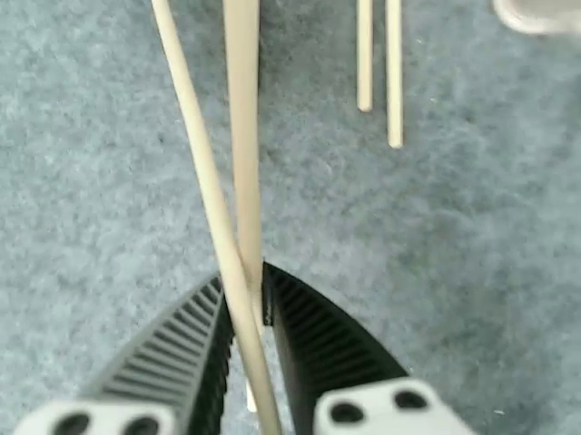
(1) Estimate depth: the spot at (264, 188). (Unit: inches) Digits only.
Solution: 7.8
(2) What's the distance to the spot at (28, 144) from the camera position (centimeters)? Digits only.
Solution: 20.0
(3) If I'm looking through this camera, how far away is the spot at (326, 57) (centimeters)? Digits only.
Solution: 17.8
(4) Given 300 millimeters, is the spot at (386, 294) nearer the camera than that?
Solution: Yes.
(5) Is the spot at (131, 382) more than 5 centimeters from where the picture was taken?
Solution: Yes.
